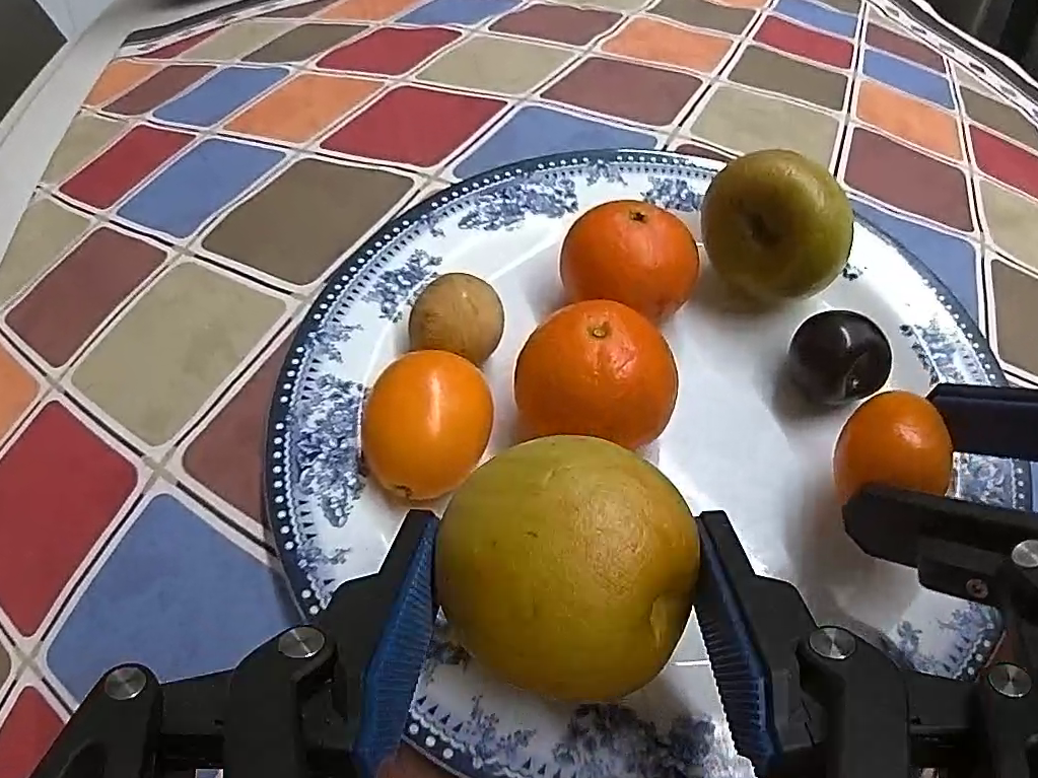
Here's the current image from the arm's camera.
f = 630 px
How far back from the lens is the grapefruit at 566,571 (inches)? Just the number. 3
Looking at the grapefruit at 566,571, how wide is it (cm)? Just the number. 4
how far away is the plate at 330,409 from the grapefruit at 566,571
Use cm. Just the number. 10
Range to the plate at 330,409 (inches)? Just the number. 6
